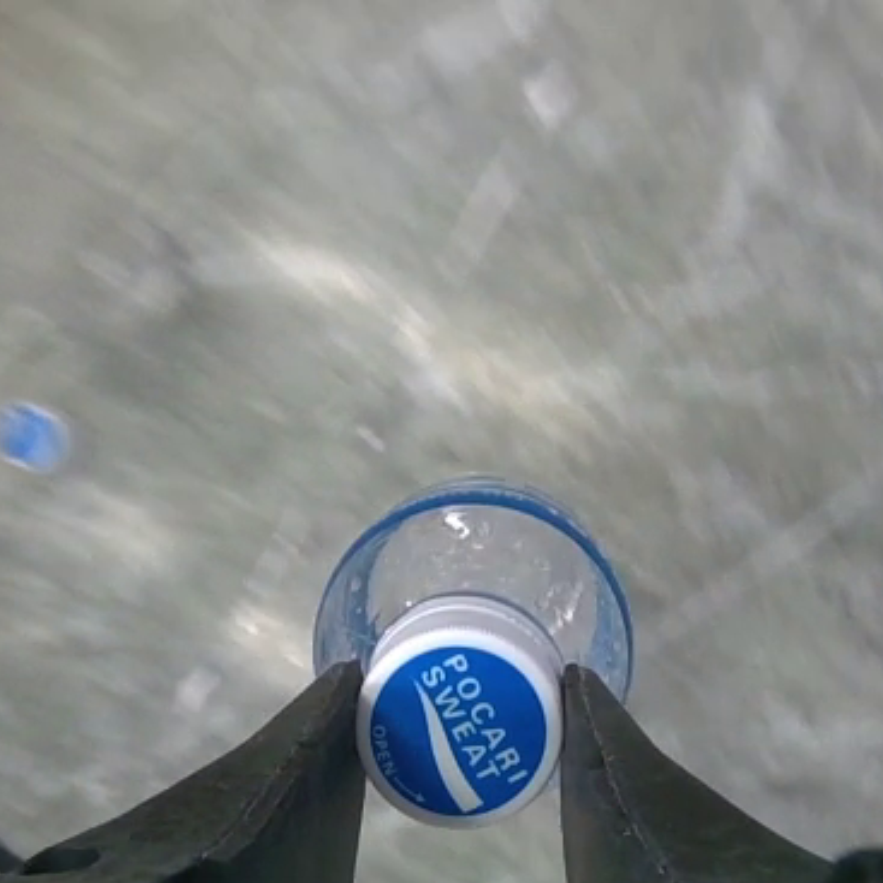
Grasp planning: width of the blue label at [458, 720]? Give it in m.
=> 0.024 m
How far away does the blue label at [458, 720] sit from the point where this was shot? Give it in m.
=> 0.131 m
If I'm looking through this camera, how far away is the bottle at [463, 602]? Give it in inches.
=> 5.5 in
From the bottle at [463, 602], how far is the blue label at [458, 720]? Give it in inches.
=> 0.7 in
